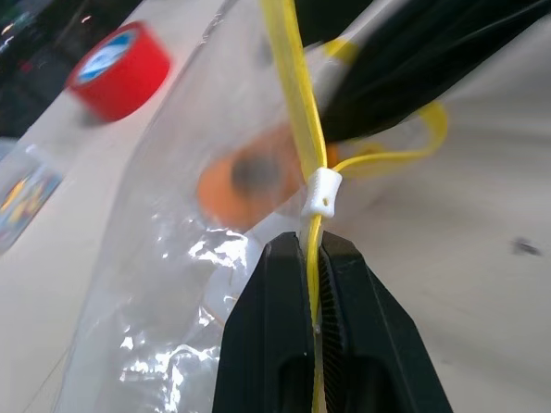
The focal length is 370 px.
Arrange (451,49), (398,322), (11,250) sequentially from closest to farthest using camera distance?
(398,322) < (451,49) < (11,250)

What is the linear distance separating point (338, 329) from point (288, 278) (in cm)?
1.4

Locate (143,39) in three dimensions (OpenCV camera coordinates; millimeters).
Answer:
(-135, -170, 367)

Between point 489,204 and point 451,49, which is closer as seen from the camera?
point 451,49

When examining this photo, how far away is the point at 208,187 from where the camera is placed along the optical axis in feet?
0.771

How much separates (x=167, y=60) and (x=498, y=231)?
36.6cm

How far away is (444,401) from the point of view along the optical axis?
55mm

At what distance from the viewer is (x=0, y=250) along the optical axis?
0.350m

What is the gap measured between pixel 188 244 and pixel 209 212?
2.3cm

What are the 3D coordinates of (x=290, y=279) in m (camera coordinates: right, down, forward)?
(0.003, 0.014, 0.071)

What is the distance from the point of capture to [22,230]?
348 mm

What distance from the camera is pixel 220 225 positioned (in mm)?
212

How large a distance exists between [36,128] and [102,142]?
211 mm

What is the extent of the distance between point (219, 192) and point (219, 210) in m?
0.015

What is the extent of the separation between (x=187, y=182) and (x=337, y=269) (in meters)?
0.190

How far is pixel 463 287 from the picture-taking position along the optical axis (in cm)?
13.2

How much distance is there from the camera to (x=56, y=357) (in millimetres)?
219

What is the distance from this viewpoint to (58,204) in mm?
344

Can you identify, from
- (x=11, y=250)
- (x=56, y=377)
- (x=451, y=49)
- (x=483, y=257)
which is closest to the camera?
(x=451, y=49)

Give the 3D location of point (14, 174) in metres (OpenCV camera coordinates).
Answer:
(-0.302, -0.037, 0.411)

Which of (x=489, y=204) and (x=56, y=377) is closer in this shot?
(x=489, y=204)

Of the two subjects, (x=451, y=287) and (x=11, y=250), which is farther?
(x=11, y=250)

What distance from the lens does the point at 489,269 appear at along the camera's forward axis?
13.1 cm
